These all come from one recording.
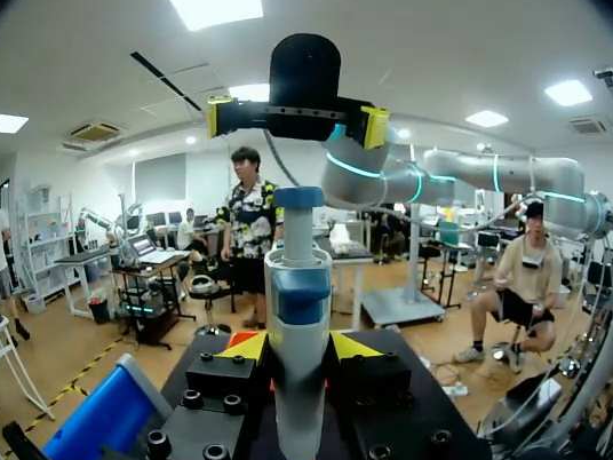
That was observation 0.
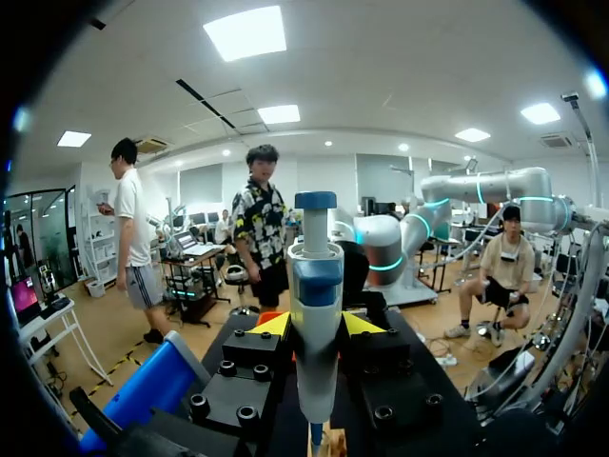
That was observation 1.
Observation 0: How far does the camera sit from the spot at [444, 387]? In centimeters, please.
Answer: 115.0 centimeters
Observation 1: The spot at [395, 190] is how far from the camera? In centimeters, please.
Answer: 530.6 centimeters
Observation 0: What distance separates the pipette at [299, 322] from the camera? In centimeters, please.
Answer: 7.6 centimeters
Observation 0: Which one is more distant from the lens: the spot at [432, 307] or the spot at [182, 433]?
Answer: The spot at [432, 307]
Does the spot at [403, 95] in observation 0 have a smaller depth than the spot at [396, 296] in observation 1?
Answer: No
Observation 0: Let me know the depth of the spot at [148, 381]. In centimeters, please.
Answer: 20.0 centimeters
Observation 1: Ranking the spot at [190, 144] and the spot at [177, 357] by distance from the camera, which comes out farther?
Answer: The spot at [190, 144]
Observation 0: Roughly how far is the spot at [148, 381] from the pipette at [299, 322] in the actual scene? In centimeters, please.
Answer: 26.7 centimeters
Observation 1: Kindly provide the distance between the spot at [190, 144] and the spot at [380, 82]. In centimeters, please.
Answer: 371.2 centimeters
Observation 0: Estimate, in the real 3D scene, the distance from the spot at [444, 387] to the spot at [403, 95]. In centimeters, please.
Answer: 338.6 centimeters
